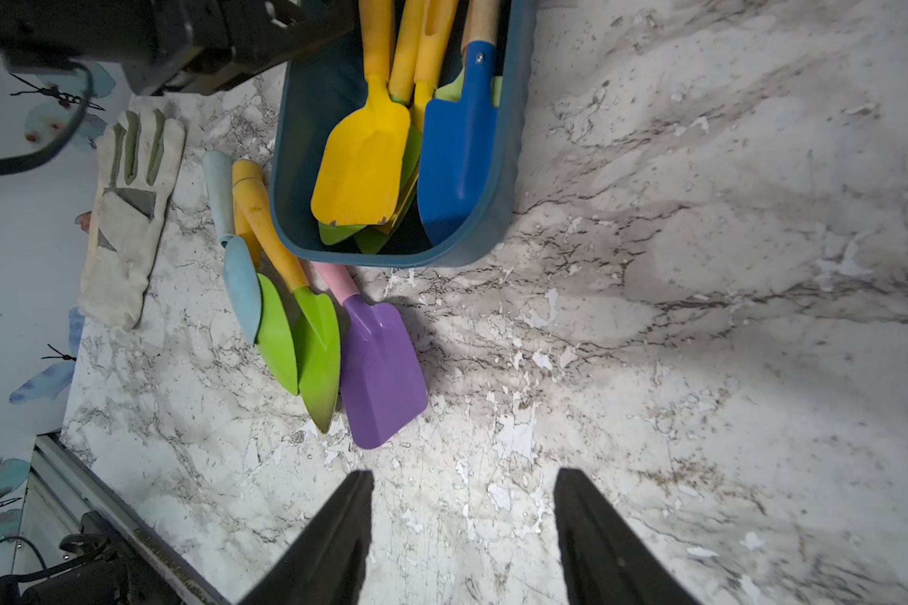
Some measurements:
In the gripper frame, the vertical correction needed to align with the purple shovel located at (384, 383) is 0.070 meters down.
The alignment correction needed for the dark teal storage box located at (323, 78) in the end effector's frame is 0.099 meters left and 0.113 meters up.
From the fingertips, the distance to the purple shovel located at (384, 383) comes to 0.157 meters.
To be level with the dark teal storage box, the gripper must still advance 0.230 meters.
